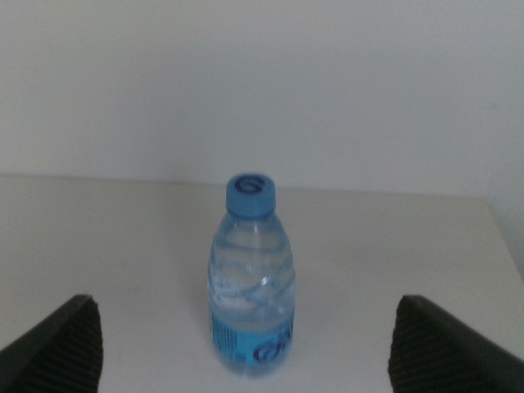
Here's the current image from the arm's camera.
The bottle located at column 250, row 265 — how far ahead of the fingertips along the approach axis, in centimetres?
18.6 cm
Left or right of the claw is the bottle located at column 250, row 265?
right
